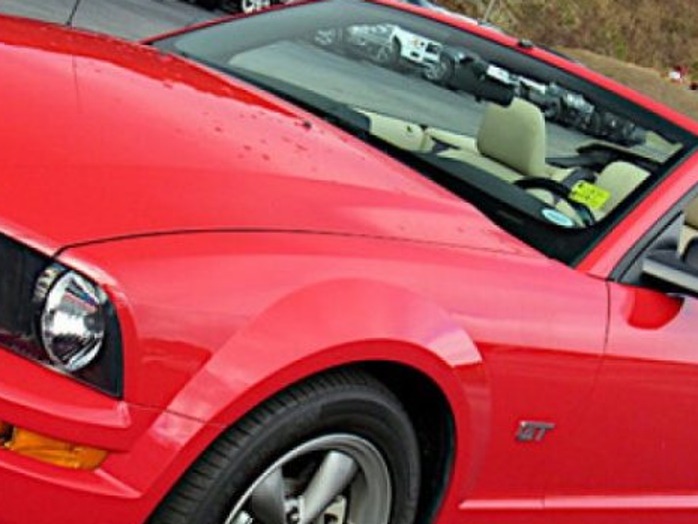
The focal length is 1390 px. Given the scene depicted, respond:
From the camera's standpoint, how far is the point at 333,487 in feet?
9.44

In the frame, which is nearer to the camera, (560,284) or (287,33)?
(560,284)

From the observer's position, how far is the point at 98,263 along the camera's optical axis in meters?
2.41

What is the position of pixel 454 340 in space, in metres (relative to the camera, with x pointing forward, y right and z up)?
(2.88, 0.22, -0.16)

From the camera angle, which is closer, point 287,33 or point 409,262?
point 409,262

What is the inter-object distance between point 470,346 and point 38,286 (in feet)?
3.10

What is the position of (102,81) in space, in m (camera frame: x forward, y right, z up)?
(3.26, -0.57, 0.42)

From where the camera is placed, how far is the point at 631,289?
3.45m

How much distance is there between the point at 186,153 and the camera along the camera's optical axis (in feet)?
9.53

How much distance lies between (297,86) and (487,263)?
1.12 m

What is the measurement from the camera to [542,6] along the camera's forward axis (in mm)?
79530

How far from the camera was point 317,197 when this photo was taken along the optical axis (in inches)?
116

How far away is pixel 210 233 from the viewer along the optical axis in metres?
2.61

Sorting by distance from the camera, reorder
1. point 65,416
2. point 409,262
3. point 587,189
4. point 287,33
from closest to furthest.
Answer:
1. point 65,416
2. point 409,262
3. point 587,189
4. point 287,33

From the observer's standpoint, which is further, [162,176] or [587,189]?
[587,189]

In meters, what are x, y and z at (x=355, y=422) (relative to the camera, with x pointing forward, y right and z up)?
(2.77, 0.01, -0.32)

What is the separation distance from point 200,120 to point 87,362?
36.0 inches

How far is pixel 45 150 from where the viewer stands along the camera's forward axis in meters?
2.69

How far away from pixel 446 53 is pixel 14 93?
1651 mm

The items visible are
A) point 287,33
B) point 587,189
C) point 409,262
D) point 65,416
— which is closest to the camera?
point 65,416

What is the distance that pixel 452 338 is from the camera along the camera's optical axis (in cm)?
287

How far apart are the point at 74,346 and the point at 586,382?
1315 millimetres

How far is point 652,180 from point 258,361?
159 centimetres
